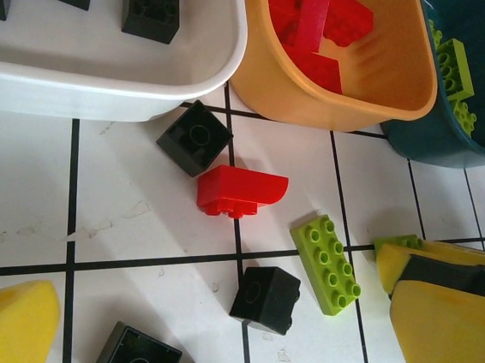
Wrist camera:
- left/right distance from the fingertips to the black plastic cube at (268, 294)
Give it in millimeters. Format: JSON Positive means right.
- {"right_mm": 25}
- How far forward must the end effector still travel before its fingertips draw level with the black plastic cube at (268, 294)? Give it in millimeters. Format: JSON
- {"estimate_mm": 67}
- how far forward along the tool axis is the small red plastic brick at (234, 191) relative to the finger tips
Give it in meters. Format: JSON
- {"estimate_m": 0.097}
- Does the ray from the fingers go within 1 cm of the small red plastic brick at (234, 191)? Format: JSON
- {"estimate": false}
